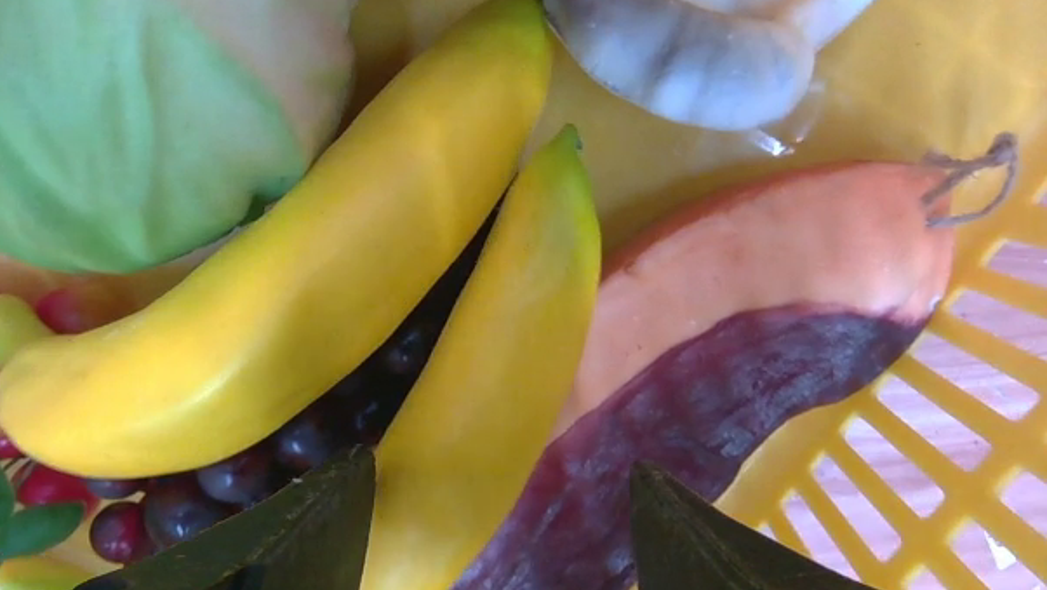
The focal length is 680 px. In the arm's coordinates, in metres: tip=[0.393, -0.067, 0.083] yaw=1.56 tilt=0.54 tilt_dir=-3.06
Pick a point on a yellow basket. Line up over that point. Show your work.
Yellow basket: pixel (952, 482)
Spot straight below the gripper: (497, 464)
Error right in the picture ≈ 0.104 m
Error up in the picture ≈ -0.005 m
Picture right, in the arm's axes = (cos(yaw), sin(yaw)) = (cos(1.56), sin(1.56)) = (0.011, 1.000)
Picture up, in the arm's axes = (-sin(yaw), cos(yaw)) = (-1.000, 0.011)
Move = error right × picture right + error up × picture up = 0.104 × (0.011, 1.000) + (-0.005) × (-1.000, 0.011) = (0.006, 0.104) m
New position = tip + move = (0.393, -0.067) + (0.006, 0.104) = (0.399, 0.037) m
Length of the move = √(0.006² + 0.104²) = 0.104 m
Already lined up (within 0.02 m)? 0.104 ≥ 0.02, so no
